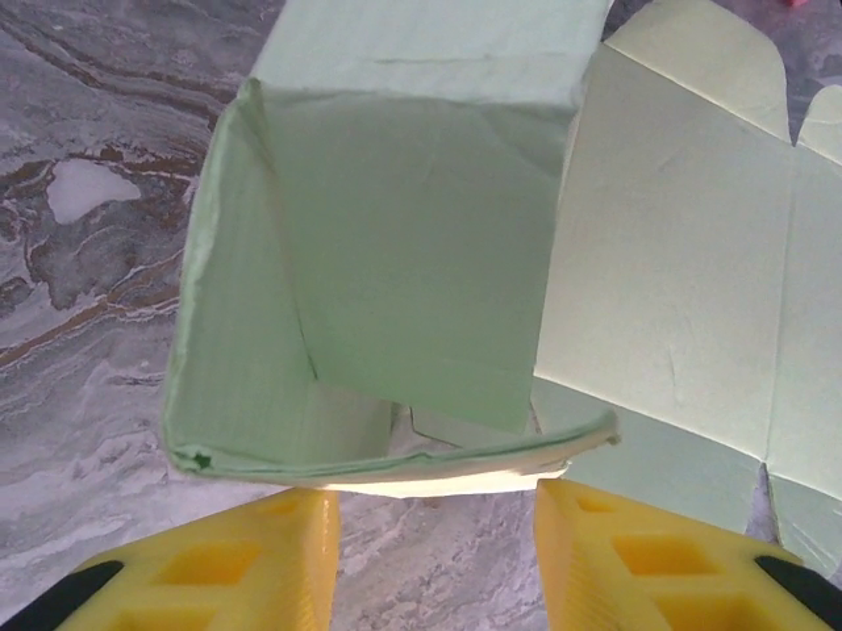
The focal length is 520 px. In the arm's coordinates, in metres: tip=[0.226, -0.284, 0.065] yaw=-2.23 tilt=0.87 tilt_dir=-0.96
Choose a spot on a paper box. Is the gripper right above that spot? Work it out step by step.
Paper box: at (421, 237)
Going straight down, the gripper lands at: (373, 511)
Gap right in the image ≈ -0.015 m (as if seen from straight overhead; perspective puts the point's pixel right of the landing spot)
Gap up in the image ≈ 0.034 m
Image right, in the arm's axes = (cos(yaw), sin(yaw)) = (cos(-2.23), sin(-2.23)) = (-0.612, -0.790)
Image up, in the arm's axes = (-sin(yaw), cos(yaw)) = (0.790, -0.612)
Move = gap right × image right + gap up × image up = -0.015 × (-0.612, -0.790) + 0.034 × (0.790, -0.612) = (0.036, -0.009) m
Goal = tip + move = (0.226, -0.284) + (0.036, -0.009) = (0.262, -0.293) m
Length of the move = √(0.036² + (-0.009)²) = 0.037 m
Lined up (within 0.02 m)? 0.037 ≥ 0.02, so no
